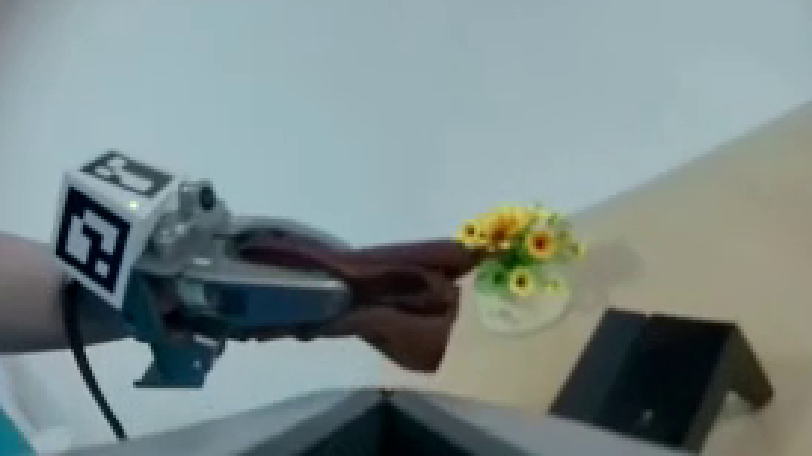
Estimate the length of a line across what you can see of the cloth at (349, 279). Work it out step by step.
Actual size ≈ 15.6 cm
Endpoints: (238, 245), (457, 313)
Size in the image = √((457 − 238)² + (313 − 245)²) = 229 px
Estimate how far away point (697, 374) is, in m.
0.235
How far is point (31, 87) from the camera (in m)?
1.358
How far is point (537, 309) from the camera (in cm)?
54.0
